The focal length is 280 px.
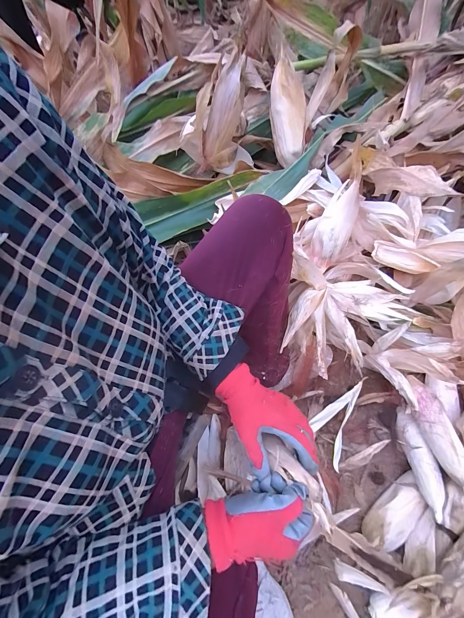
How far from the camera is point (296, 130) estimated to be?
0.713 m

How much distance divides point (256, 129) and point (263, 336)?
70.0cm

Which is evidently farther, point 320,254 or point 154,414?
point 320,254

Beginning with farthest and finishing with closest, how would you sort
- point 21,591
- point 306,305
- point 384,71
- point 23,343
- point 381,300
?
point 384,71
point 381,300
point 306,305
point 21,591
point 23,343

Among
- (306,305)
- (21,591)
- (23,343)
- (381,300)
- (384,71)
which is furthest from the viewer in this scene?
(384,71)

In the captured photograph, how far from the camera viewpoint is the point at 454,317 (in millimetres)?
669

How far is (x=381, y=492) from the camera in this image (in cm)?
60.0

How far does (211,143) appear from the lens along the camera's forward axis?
2.174ft

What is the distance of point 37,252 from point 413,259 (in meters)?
0.742

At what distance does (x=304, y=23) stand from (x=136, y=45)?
567mm

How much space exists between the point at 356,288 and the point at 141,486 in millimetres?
523

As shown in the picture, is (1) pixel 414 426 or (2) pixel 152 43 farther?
(2) pixel 152 43

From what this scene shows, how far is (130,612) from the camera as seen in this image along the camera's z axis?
262 millimetres

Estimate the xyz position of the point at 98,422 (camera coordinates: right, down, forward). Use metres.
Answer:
(-0.117, 0.100, 0.242)

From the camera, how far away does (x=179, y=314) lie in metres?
0.388

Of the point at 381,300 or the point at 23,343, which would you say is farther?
the point at 381,300

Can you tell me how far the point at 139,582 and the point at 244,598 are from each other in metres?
0.247

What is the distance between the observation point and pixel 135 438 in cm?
27.4

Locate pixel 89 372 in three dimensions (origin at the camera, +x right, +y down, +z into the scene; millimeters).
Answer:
(-120, 53, 233)

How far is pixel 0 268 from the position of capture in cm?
18.0

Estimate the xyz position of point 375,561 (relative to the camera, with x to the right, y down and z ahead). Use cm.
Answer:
(25.6, 45.0, 49.3)

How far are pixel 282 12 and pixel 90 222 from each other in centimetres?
115.9

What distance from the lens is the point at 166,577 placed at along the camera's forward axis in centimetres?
27.4
